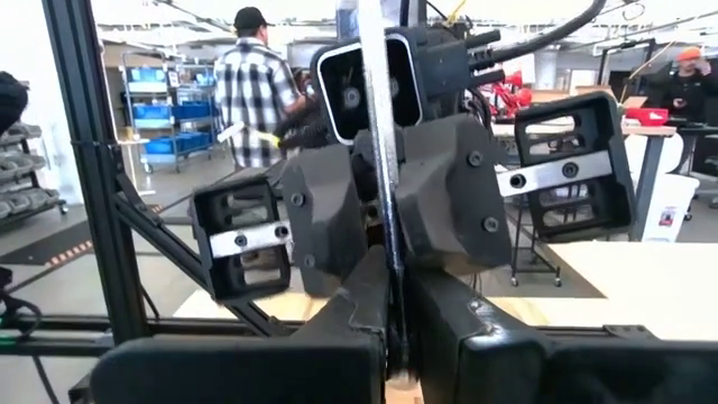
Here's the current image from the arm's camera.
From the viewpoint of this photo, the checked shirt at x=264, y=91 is 218.0 cm away.
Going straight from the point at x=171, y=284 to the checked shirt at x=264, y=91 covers 133.1 cm.
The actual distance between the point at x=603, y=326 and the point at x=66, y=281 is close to 280.9 cm.
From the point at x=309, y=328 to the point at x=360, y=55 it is 13.4 cm.
